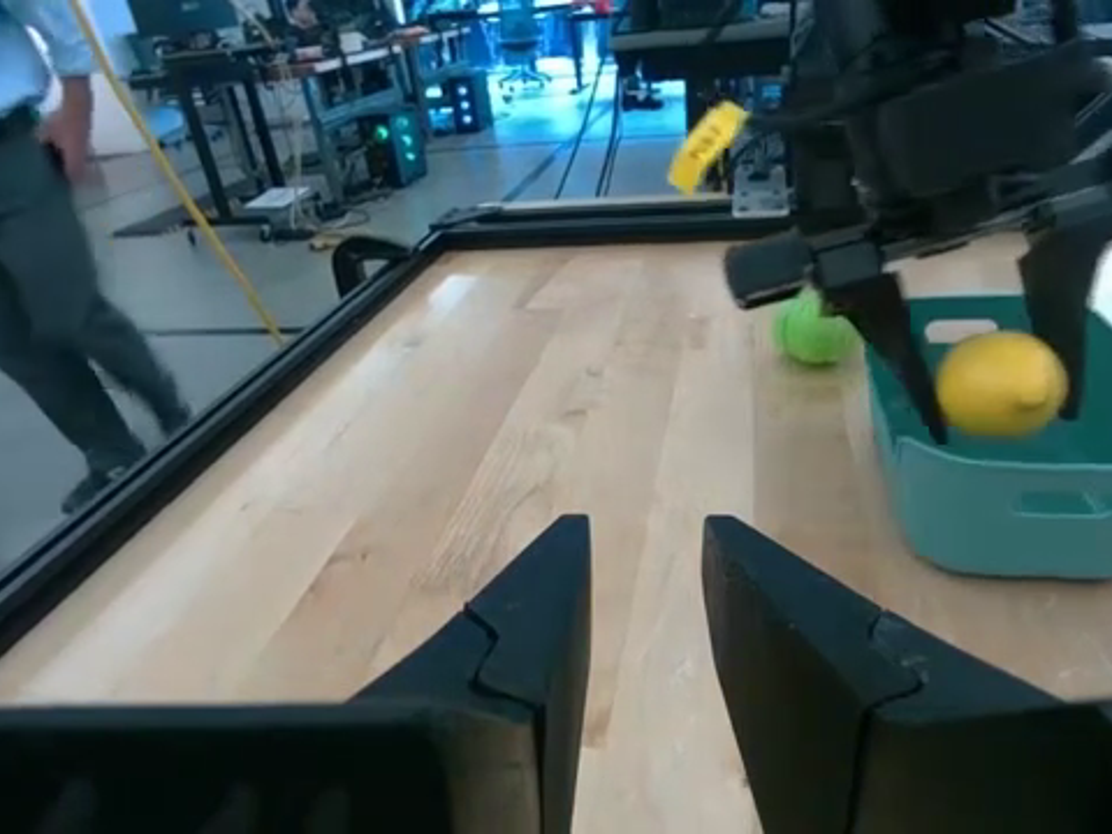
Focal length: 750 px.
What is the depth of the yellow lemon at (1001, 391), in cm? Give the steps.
Actual size ≈ 3.9 cm
Endpoints: (1001, 332), (1001, 436)
Size in the image = 436 - 332 = 104 px
Distance from the camera = focal length × actual size / size in the image = 750 × 3.9 / 104 = 28.1 cm
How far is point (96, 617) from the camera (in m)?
0.32
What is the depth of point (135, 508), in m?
0.38
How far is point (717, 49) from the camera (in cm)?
101.2
